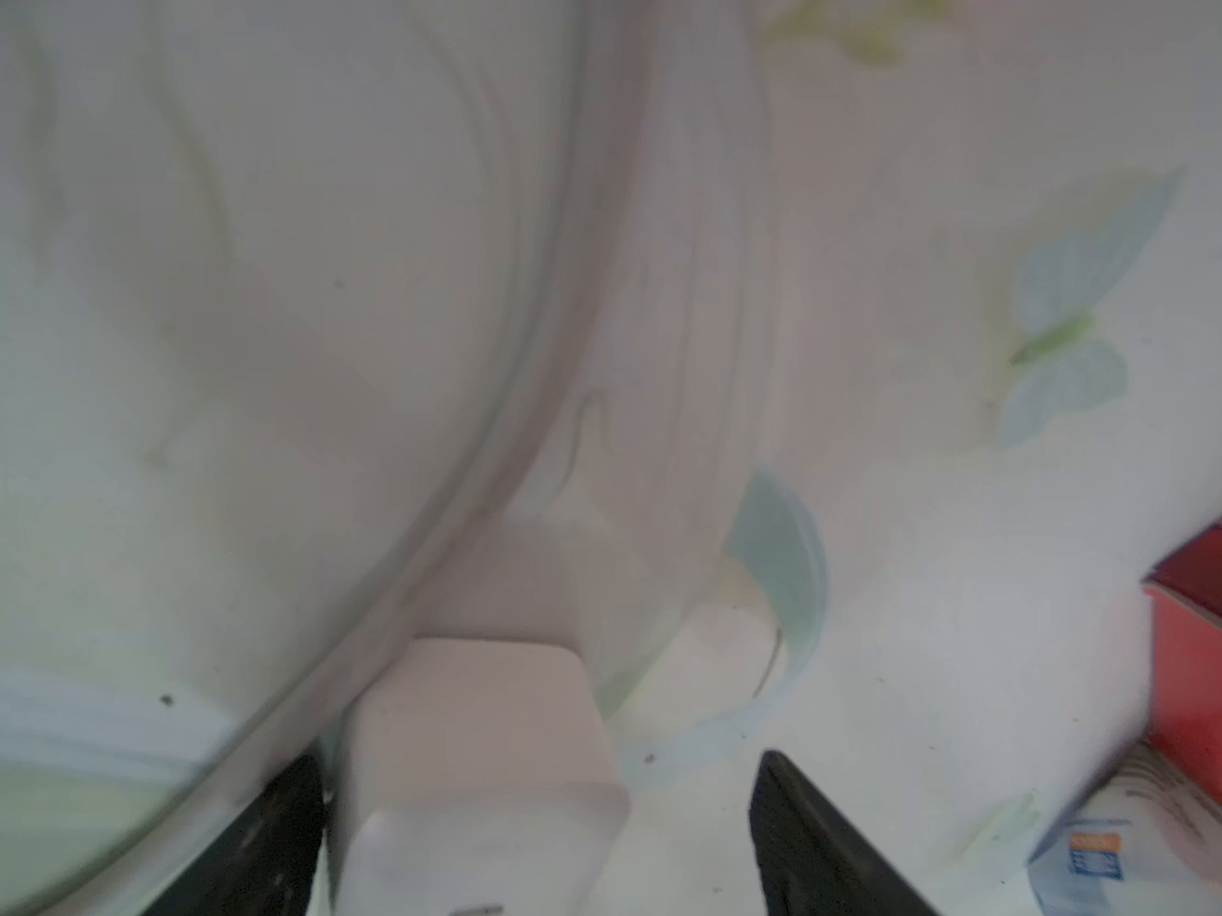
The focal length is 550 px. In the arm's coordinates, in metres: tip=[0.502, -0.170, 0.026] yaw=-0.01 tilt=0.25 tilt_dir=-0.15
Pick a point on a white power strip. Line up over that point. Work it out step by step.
White power strip: at (481, 802)
Spot straight below the gripper: (544, 789)
Gap right in the picture: about -0.012 m
Gap up in the picture: about 0.022 m (measured parallel to the ground, though from here the point appears below the landing spot)
Picture right, in the arm's axes = (cos(yaw), sin(yaw)) = (cos(-0.01), sin(-0.01)) = (1.000, -0.010)
Picture up, in the arm's axes = (-sin(yaw), cos(yaw)) = (0.010, 1.000)
Move = gap right * picture right + gap up * picture up = -0.012 * (1.000, -0.010) + 0.022 * (0.010, 1.000) = (-0.012, 0.022) m
New position = tip + move = (0.502, -0.170) + (-0.012, 0.022) = (0.490, -0.148) m
Distance to move = sqrt((-0.012)^2 + 0.022^2) = 0.025 m
Lined up before the move (within 0.02 m)? 0.025 >= 0.02, so no
